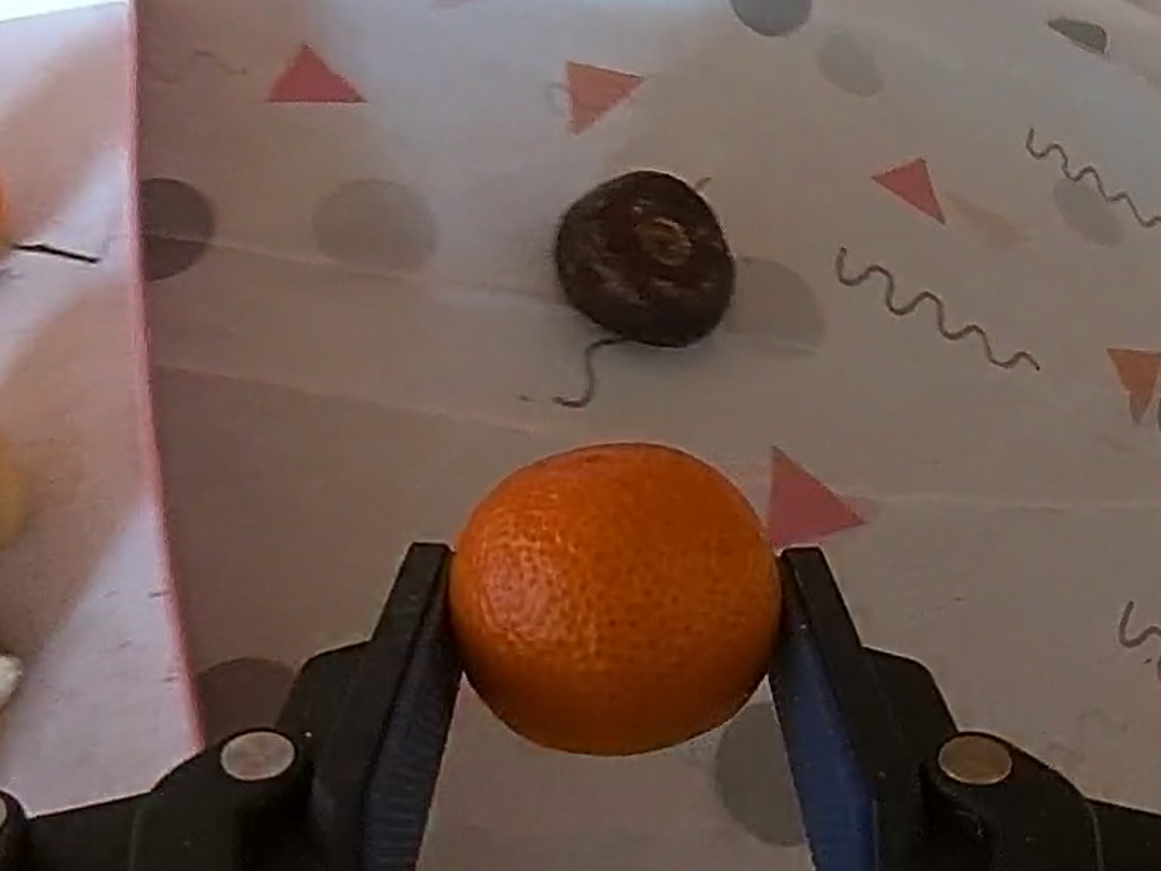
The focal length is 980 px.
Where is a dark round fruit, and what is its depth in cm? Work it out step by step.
Pixel: (644, 258)
Endpoints: (610, 178), (674, 346)
Span in the image = √((674 − 610)² + (346 − 178)²) = 180 px
Physical span ≈ 4.2 cm
Distance = focal length × physical span ÷ span in the image = 980 × 4.2 ÷ 180 = 22.9 cm
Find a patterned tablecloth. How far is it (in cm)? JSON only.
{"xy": [1014, 228], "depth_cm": 29.6}
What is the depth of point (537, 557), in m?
0.096
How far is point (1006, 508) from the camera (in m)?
0.231
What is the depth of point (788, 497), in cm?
21.7
